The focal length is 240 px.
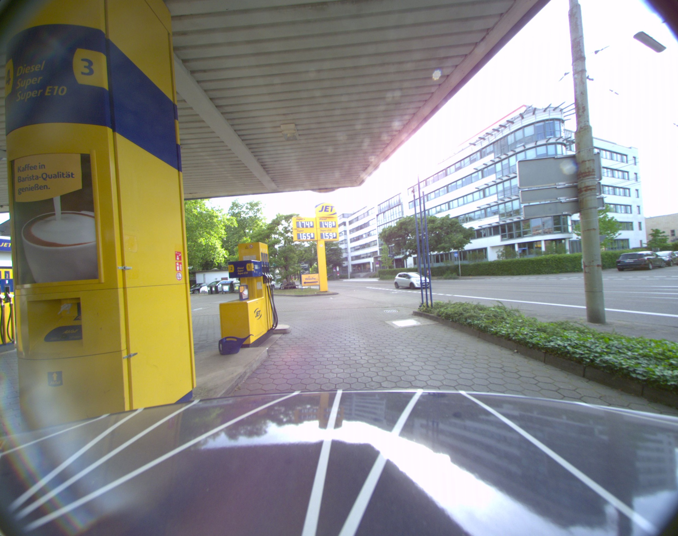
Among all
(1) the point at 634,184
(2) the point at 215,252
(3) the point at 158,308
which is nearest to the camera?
(3) the point at 158,308

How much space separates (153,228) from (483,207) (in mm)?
43845

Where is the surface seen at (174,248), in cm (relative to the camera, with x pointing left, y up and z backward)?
(185, 25, -265)

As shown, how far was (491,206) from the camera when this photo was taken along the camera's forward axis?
36394mm

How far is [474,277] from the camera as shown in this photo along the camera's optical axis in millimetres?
29320

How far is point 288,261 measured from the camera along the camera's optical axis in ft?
80.8

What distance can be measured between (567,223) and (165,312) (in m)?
42.8

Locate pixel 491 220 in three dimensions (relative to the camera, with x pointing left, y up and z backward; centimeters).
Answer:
(-2319, 769, -3642)

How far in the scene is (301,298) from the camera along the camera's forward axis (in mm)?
18528

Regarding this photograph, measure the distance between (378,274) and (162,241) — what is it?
167 ft

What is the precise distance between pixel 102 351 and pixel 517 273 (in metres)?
32.2

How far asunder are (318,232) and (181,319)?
60.9 ft

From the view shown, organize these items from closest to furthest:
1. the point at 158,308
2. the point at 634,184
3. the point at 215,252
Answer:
the point at 158,308 → the point at 215,252 → the point at 634,184

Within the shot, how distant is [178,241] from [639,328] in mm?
10548

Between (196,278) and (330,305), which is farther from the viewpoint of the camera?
(196,278)

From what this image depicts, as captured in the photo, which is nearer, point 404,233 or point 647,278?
point 647,278

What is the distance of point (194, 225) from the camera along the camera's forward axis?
33.6 meters

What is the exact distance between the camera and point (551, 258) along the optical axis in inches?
939

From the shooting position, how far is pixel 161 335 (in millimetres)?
2384

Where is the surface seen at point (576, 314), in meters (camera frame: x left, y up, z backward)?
(-8.01, -1.47, -8.07)

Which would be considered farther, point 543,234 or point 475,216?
point 475,216

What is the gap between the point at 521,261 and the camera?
2561cm

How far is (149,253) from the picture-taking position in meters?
2.31
